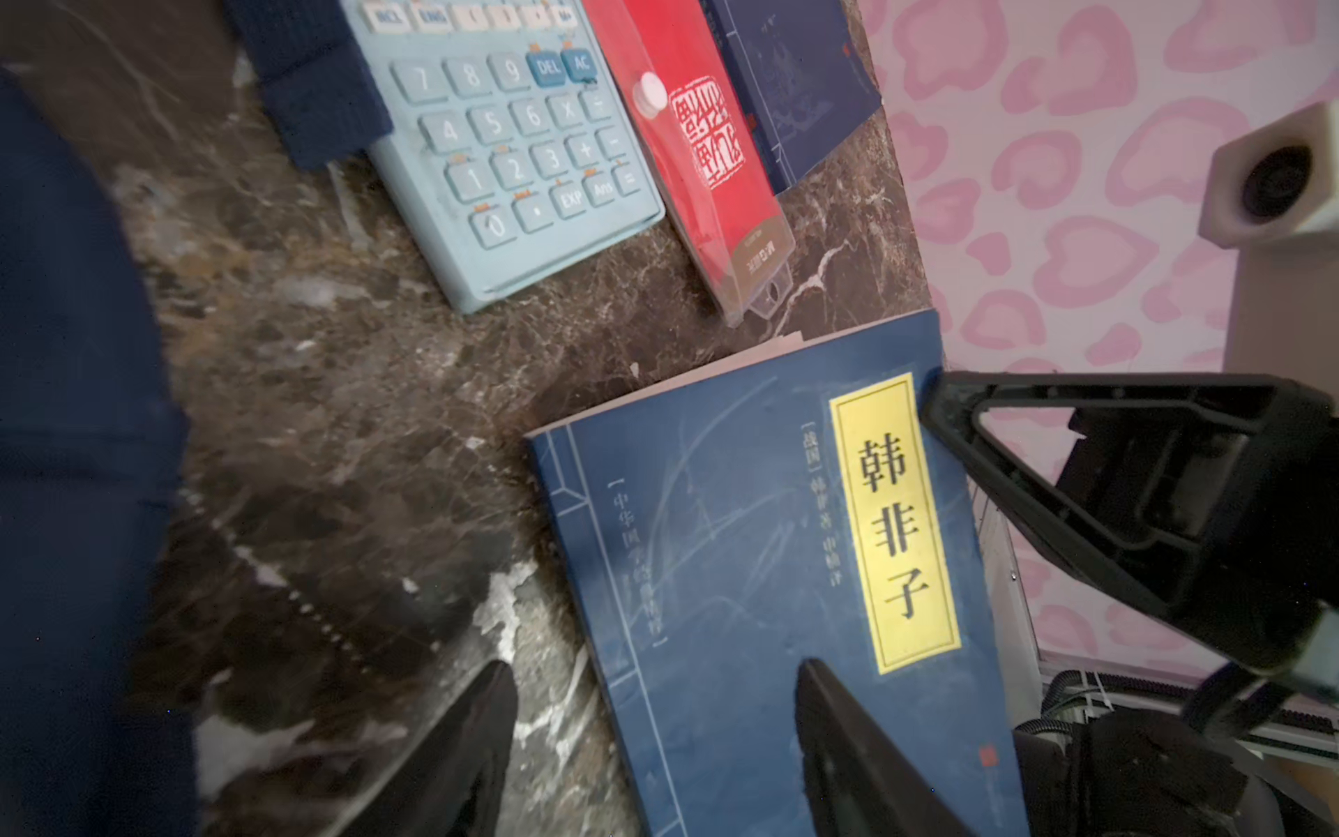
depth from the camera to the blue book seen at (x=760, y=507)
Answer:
~139 mm
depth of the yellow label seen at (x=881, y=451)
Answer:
~147 mm
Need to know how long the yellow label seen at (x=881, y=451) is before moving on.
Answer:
~87 mm
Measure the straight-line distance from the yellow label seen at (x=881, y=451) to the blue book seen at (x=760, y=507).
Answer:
~43 mm
